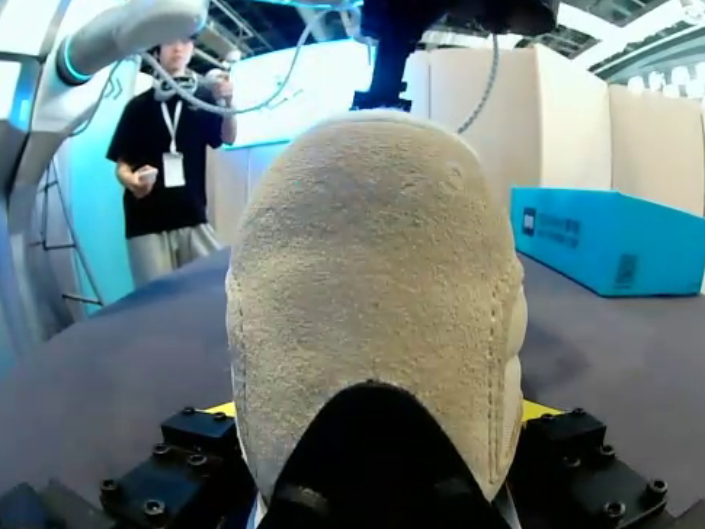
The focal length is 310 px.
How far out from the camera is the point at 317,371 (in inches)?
2.56

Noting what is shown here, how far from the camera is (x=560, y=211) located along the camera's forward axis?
0.414 m

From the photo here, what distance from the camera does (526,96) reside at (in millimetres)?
1344

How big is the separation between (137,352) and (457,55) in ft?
6.930

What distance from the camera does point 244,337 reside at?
71 mm

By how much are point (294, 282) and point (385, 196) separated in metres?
0.028

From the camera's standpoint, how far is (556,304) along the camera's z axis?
29.1cm

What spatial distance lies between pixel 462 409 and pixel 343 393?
0.090 feet

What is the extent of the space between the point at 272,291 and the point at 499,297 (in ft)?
0.176

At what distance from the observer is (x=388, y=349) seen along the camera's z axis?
64mm

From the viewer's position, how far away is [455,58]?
155.5 centimetres

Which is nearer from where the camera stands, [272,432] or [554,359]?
[272,432]

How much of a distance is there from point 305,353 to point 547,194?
0.545 metres

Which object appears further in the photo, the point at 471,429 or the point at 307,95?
the point at 307,95

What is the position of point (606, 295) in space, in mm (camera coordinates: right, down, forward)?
(335, 36, 301)

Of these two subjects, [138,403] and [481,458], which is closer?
[481,458]

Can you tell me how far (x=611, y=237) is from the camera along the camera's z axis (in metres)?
0.289

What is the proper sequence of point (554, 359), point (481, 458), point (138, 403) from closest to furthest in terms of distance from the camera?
point (481, 458) < point (138, 403) < point (554, 359)

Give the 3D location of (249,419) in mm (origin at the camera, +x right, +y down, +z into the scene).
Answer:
(-28, 39, 69)

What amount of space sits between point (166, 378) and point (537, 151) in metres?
1.804

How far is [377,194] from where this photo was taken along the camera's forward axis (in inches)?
2.65

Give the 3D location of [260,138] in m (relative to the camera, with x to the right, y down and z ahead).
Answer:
(-0.583, -0.785, 1.745)

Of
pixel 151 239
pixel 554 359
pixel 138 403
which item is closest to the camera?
pixel 138 403
